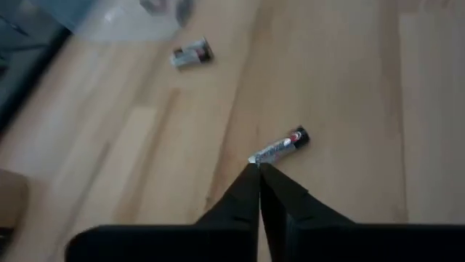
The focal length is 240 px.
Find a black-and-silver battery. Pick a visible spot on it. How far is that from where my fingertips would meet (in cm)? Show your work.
Where the fingertips would meet: pixel (255, 174), depth ≈ 11.0 cm
Black-and-silver battery: pixel (194, 54), depth ≈ 27.4 cm
Ahead = object depth - fingertip depth = 27.4 - 11.0 = 16.4 cm
Right of the fingertips ≈ -5.6 cm
Down from the fingertips ≈ -11.1 cm
Straight-line distance = √(ahead² + right² + down²) = √(16.4² + (-5.6)² + (-11.1)²) = 20.6 cm
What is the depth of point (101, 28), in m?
0.415
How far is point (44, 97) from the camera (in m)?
0.375
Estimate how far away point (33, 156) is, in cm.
31.2
